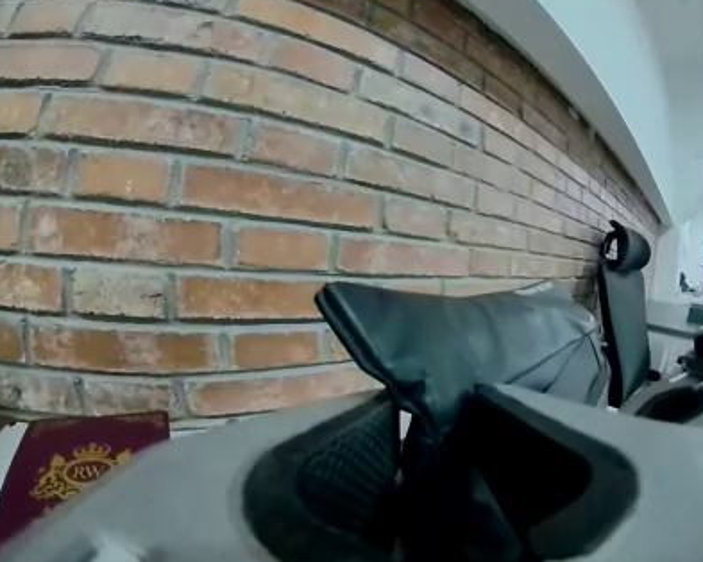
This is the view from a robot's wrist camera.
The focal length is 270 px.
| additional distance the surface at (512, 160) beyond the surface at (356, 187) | 103 millimetres |
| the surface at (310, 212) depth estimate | 327 millimetres |
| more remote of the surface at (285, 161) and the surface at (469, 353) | the surface at (285, 161) |
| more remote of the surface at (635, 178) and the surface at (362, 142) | the surface at (635, 178) |
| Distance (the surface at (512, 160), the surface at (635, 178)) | 997 millimetres |
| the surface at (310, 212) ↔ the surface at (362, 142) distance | 116 millimetres |
